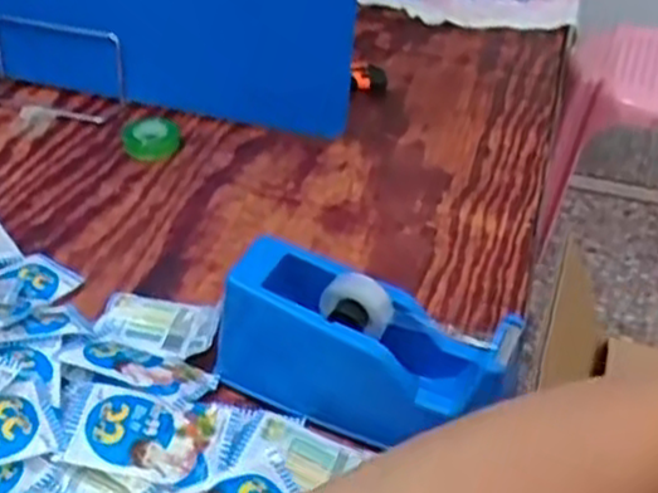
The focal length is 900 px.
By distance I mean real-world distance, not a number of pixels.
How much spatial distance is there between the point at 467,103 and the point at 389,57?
15.9 cm

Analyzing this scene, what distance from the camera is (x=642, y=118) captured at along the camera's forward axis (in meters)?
1.591

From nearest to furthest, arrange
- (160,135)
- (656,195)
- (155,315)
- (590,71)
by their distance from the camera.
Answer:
(155,315) → (160,135) → (590,71) → (656,195)

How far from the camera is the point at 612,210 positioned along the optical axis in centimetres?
210.2

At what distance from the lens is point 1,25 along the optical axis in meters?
1.006

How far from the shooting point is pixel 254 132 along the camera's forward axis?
96.9 centimetres

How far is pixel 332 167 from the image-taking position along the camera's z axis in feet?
3.023

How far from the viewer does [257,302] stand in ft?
1.984

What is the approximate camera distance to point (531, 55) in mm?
1194

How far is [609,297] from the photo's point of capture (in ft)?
5.866

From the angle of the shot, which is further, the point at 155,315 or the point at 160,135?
the point at 160,135

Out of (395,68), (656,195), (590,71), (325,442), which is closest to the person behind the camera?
(325,442)

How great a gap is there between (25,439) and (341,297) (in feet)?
0.715

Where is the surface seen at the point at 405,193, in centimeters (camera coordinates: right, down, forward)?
(7.5, -5.2, 88.4)

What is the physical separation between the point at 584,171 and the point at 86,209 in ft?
5.250

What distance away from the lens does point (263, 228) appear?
833mm

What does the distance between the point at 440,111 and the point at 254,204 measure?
0.954 ft

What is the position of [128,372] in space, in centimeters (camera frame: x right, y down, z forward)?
(-13.6, 8.6, 61.6)

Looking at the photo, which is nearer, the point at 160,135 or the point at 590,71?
the point at 160,135

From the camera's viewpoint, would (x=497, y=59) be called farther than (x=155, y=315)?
Yes

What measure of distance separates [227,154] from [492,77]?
0.382 meters

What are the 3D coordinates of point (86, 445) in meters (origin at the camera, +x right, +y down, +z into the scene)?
(-0.149, 0.123, 0.556)

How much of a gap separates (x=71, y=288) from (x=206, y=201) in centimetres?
16.9
